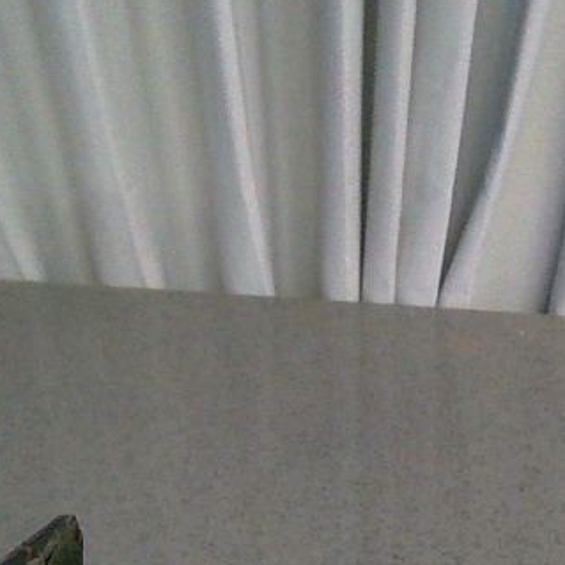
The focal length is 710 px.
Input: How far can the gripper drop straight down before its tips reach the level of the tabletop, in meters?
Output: To bring its tips level with the tabletop, the hand must descend 0.229 metres.
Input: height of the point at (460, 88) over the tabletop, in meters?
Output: The point at (460, 88) is 0.202 metres above the tabletop.
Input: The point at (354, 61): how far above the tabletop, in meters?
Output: Measured up from the tabletop, the point at (354, 61) is at 0.221 metres.
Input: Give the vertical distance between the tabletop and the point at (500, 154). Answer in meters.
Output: Measured up from the tabletop, the point at (500, 154) is at 0.150 metres.
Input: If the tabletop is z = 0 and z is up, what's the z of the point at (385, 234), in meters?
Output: Relative to the tabletop, the height of the point at (385, 234) is 0.073 metres.
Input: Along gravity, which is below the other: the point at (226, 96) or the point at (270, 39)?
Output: The one that's lower is the point at (226, 96).
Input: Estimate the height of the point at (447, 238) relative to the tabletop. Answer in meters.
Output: Measured up from the tabletop, the point at (447, 238) is at 0.068 metres.
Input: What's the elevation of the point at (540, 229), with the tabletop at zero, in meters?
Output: Relative to the tabletop, the height of the point at (540, 229) is 0.074 metres.
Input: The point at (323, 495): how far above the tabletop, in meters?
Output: Relative to the tabletop, the height of the point at (323, 495) is 0.000 metres.
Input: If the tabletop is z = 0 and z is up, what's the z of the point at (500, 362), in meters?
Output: Relative to the tabletop, the height of the point at (500, 362) is 0.000 metres.
